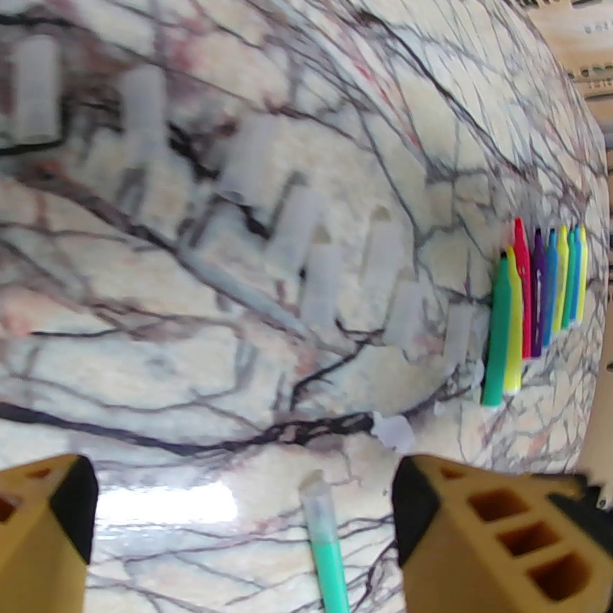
In top-left-origin pixel coordinates, is the y of the pen cap located at x=316, y=496 minus the y of the yellow pen located at x=514, y=337 negative or positive?
[1] negative
[2] positive
2
Dragging both straight at the camera, does the pen cap located at x=316, y=496 reach it before the yellow pen located at x=514, y=337?
[1] yes
[2] no
1
Does the pen cap located at x=316, y=496 fail to be nearer the lens than the yellow pen located at x=514, y=337?
[1] yes
[2] no
2
Would turning the camera left swing it away from or toward the yellow pen located at x=514, y=337?
[1] toward
[2] away from
2
If a tool sits on the right side of the yellow pen located at x=514, y=337 in the camera's view and pushes it sideways, will the yellow pen located at x=514, y=337 move away from the gripper?
[1] no
[2] yes
1
